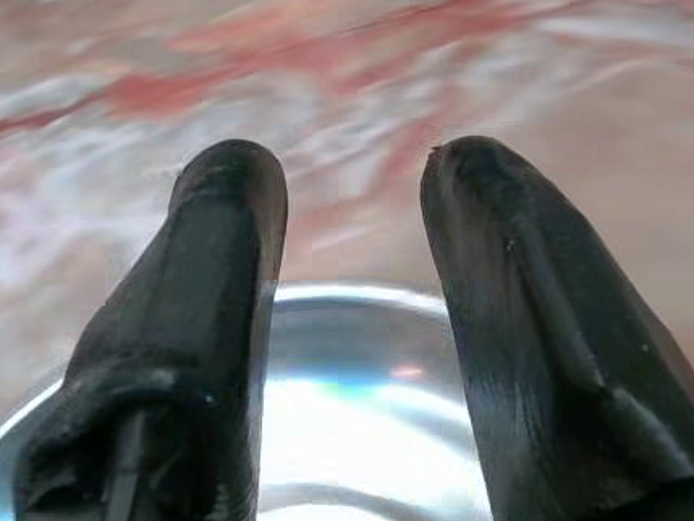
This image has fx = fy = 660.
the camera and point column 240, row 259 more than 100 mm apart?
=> no
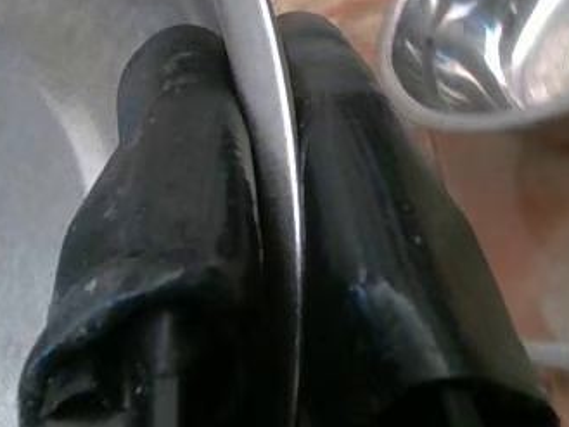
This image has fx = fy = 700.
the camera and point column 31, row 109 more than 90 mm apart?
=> yes
